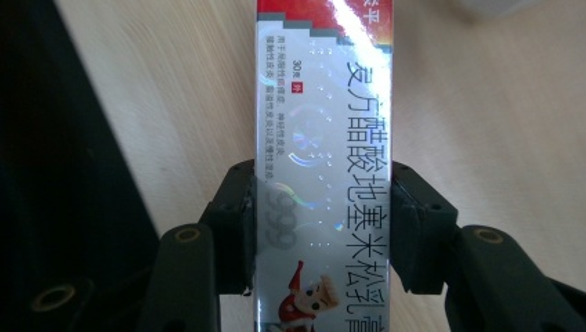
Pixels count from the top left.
From the viewpoint of this photo, the carton @ (x=322, y=172) is 0.084 m away.
Looking at the spot at (x=389, y=134) and the spot at (x=413, y=112), the camera sits closer to the spot at (x=389, y=134).
The distance from the camera to the spot at (x=234, y=115) comes out to 0.132 m.
Between the carton @ (x=322, y=172) and the spot at (x=413, y=112), the distance is 0.069 m.
The camera is separated from the spot at (x=208, y=80) by 0.132 m.
The depth of the spot at (x=336, y=163) is 0.084 m.
The depth of the spot at (x=478, y=51) is 0.130 m.
